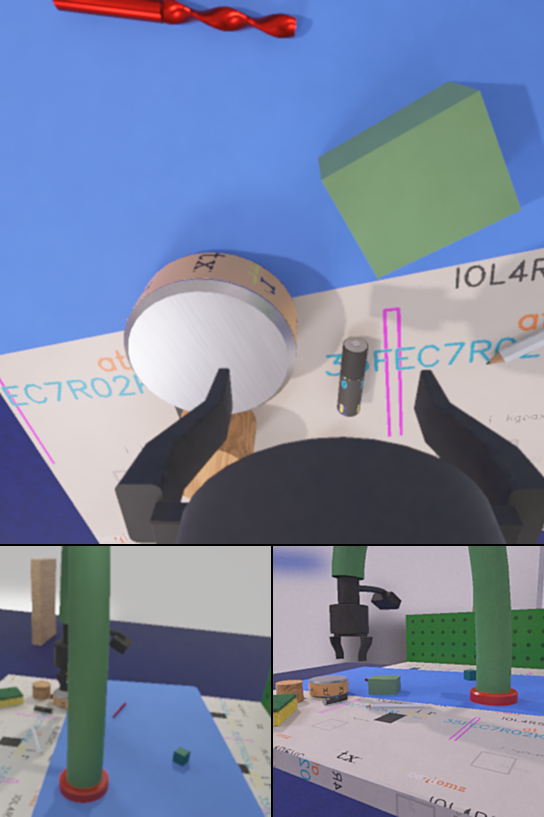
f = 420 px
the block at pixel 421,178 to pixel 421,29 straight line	6.0 cm
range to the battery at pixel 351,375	23.3 cm
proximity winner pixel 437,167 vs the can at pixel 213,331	pixel 437,167
